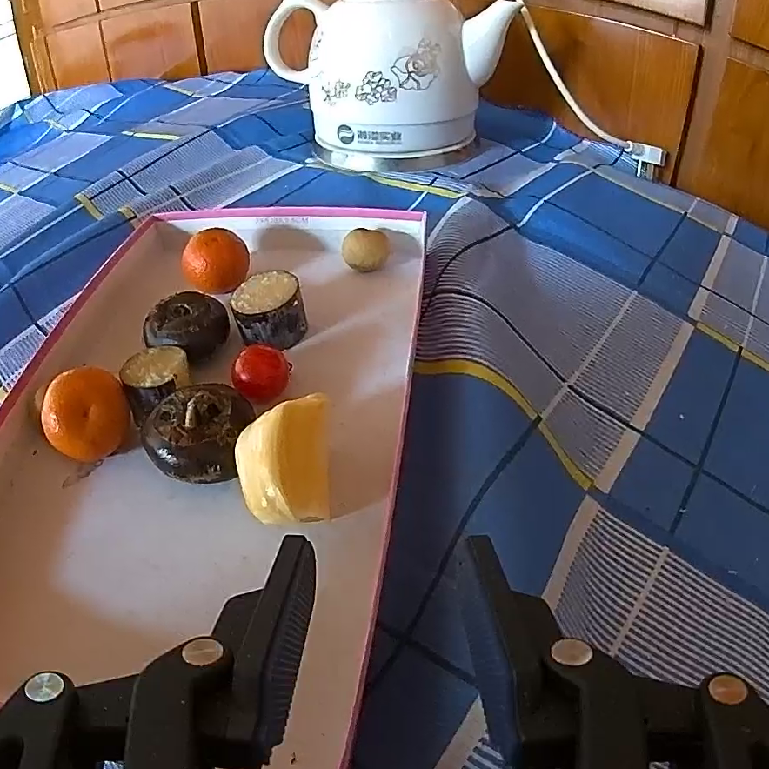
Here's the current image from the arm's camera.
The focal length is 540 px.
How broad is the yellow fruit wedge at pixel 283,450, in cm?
approximately 3.3 centimetres

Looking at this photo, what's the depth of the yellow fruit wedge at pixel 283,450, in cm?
approximately 18.1 centimetres

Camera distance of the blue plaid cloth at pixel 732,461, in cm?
approximately 22.5 centimetres

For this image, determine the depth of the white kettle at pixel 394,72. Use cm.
approximately 35.5 centimetres

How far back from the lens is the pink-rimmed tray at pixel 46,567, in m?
approximately 0.185 metres

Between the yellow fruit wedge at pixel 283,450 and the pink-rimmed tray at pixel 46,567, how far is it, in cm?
approximately 11.9 centimetres

